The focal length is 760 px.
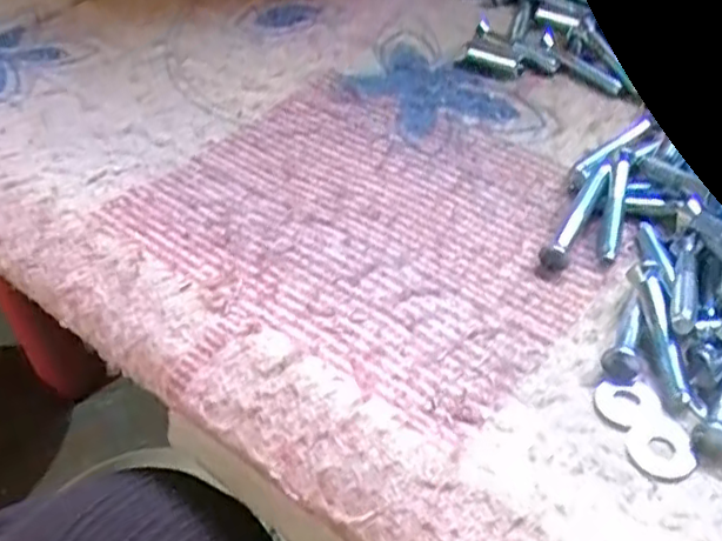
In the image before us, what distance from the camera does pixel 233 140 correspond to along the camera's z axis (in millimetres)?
373

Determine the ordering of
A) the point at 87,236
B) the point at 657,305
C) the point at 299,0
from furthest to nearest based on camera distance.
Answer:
the point at 299,0 > the point at 87,236 > the point at 657,305

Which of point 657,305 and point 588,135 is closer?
point 657,305

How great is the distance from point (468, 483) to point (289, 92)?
0.23 metres

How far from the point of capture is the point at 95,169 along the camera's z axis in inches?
13.85

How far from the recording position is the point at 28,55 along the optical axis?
15.56 inches

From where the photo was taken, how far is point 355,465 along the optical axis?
0.809 feet

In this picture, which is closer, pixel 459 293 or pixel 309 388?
pixel 309 388

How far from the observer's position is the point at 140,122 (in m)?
0.38

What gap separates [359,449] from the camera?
0.25 m

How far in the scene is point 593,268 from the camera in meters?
0.31

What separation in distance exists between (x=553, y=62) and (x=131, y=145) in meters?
0.22

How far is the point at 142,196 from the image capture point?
340 mm

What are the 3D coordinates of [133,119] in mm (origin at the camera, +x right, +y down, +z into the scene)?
(-114, -75, 378)

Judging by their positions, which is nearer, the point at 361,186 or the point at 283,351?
the point at 283,351

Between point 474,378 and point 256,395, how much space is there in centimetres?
7.8

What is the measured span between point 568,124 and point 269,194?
0.15m

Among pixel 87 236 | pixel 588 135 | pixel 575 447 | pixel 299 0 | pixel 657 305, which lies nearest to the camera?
pixel 575 447

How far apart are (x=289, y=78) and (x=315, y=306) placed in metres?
0.16

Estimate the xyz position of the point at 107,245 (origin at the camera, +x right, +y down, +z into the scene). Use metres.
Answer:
(-0.107, -0.011, 0.319)

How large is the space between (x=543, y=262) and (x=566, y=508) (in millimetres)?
111

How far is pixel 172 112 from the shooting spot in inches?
14.96

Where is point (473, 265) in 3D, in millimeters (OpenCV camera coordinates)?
(47, -2, 314)
